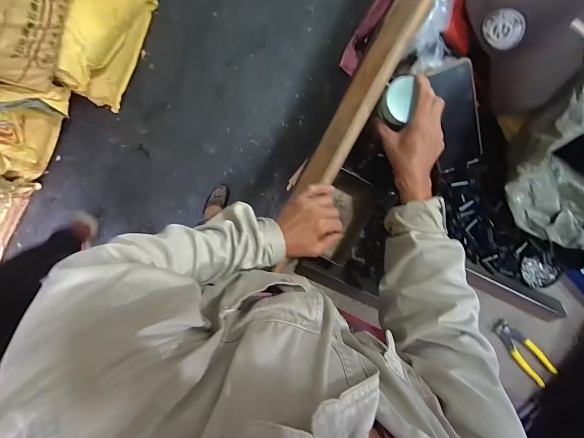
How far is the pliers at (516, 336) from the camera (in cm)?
58.9
